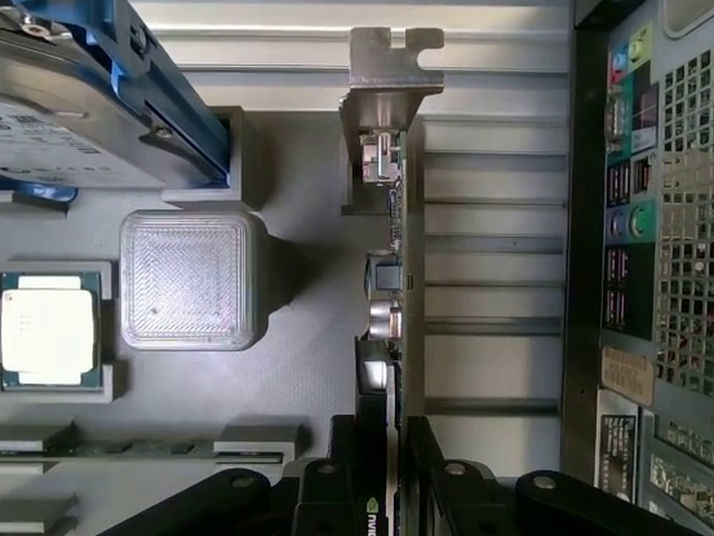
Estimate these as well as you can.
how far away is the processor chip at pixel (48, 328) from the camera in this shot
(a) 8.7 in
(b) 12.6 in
a

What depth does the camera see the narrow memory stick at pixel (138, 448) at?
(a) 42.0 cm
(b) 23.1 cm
b

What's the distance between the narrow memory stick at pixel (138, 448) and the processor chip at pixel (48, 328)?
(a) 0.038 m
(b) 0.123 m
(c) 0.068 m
c

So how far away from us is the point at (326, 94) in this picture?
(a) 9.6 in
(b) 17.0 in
a

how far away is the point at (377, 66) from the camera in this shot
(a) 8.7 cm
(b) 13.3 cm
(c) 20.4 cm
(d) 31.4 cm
b

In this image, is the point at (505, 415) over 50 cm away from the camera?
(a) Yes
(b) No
b

